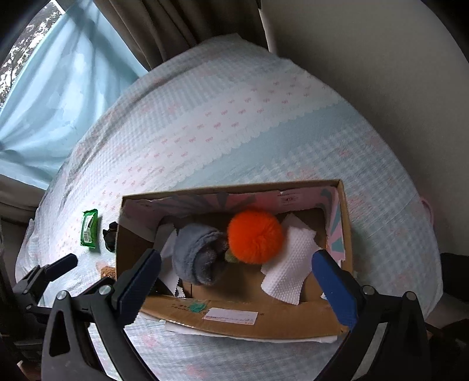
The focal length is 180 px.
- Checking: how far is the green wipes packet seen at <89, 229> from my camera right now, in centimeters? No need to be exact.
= 36
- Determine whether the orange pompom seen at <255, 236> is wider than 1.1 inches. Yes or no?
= Yes
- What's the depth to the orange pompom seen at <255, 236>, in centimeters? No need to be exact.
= 21
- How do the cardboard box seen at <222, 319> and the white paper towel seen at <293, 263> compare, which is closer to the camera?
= cardboard box
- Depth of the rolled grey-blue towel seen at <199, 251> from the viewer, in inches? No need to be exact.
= 9
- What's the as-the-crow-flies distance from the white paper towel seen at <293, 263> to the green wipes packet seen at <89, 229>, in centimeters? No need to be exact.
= 49
